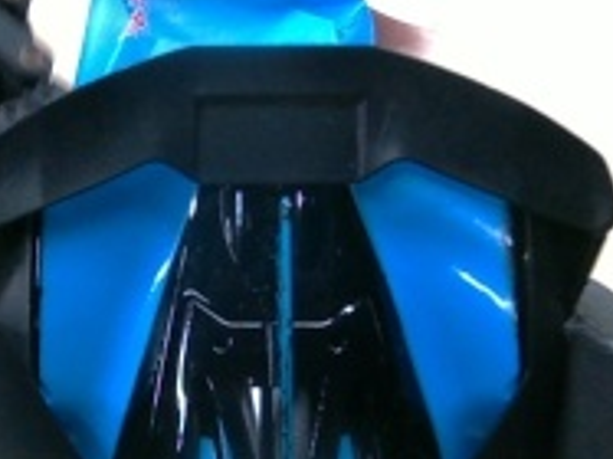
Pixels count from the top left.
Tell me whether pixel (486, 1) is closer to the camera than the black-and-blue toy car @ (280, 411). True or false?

false

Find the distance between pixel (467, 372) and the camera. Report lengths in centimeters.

8.0cm

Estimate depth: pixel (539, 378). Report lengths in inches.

3.3in

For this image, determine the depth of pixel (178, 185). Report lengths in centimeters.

7.5cm

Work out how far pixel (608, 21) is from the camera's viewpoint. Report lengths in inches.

13.3in

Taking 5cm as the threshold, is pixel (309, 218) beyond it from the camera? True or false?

true

